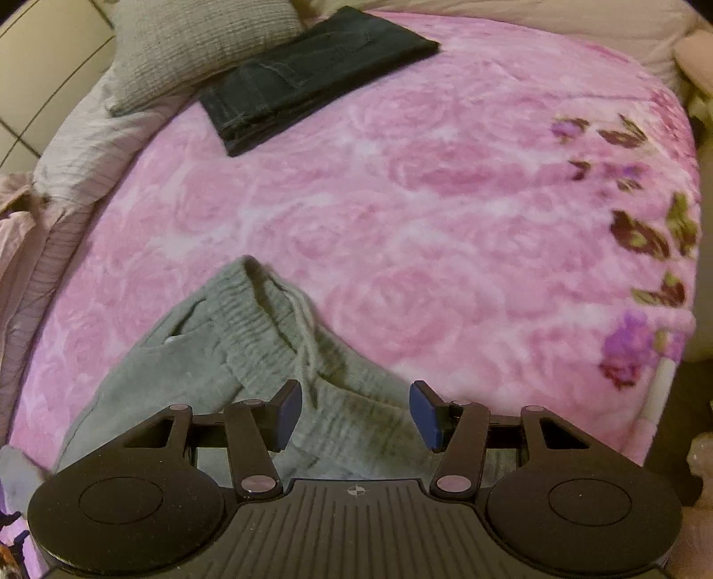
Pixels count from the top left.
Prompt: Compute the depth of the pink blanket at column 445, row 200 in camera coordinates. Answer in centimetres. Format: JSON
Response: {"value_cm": 25.2}

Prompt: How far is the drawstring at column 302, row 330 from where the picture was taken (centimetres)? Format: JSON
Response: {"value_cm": 23.9}

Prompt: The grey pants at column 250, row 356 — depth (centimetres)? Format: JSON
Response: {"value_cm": 24.0}

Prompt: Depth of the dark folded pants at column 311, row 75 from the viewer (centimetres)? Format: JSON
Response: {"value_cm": 35.0}

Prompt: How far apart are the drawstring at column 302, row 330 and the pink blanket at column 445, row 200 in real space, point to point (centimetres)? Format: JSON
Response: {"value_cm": 15.3}

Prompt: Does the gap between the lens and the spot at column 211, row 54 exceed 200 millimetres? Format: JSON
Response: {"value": true}

